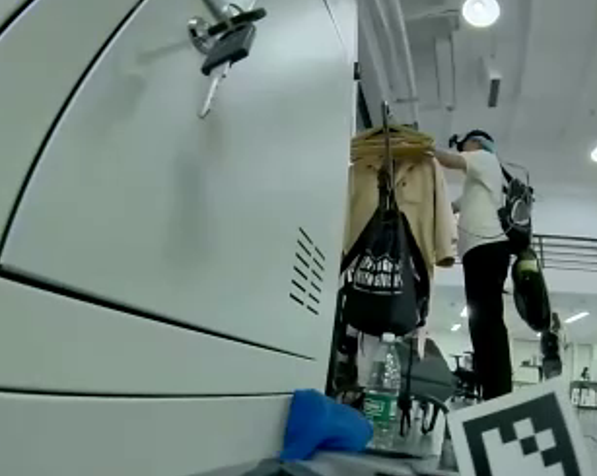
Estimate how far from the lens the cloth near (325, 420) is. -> 0.185 m
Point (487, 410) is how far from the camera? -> 0.120 m
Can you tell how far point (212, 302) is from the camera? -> 0.138 m
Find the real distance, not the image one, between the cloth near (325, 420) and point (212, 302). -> 0.128 m
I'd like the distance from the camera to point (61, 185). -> 0.077 m
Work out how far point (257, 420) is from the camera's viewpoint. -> 0.163 m
